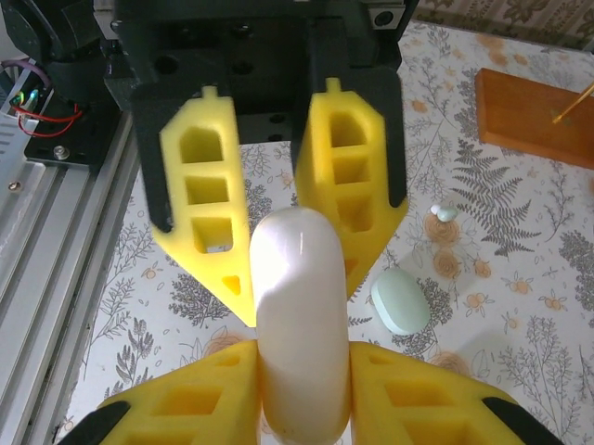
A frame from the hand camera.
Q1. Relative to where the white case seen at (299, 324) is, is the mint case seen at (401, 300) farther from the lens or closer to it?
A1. farther

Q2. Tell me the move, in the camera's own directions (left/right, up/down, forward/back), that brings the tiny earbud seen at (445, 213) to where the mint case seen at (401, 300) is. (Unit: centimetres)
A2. 6.5 cm left; 7.8 cm down; 6.6 cm back

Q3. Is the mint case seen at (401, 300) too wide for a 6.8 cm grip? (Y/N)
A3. N

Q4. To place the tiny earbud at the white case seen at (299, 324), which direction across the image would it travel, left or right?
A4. left

